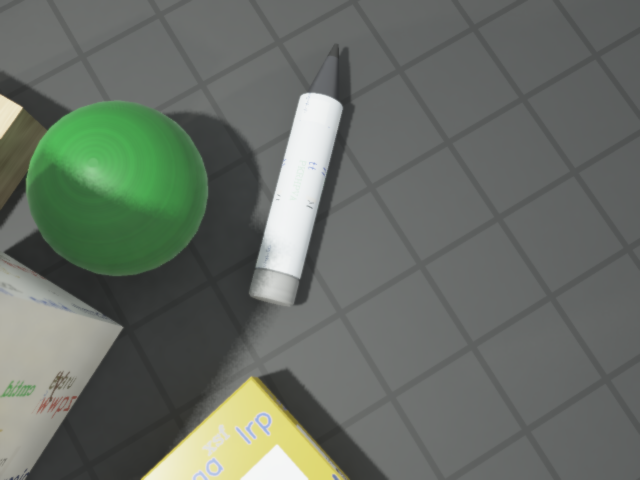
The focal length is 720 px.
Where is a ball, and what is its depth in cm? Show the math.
Position in the image: (117, 188)
Edge pixels: (40, 232), (193, 144)
Span in the image = sqrt((193 - 40)^2 + (232 - 144)^2) = 177 px
True span: about 6.4 cm
Distance = focal length * true span / span in the image = 720 * 6.4 / 177 = 26.0 cm
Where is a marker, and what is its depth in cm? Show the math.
Position in the image: (299, 188)
Edge pixels: (270, 302), (338, 44)
Span in the image = sqrt((338 - 270)^2 + (302 - 44)^2) = 267 px
True span: about 11.6 cm
Distance = focal length * true span / span in the image = 720 * 11.6 / 267 = 31.3 cm
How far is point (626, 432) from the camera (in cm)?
29.0
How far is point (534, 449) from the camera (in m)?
0.289
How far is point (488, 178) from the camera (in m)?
0.311
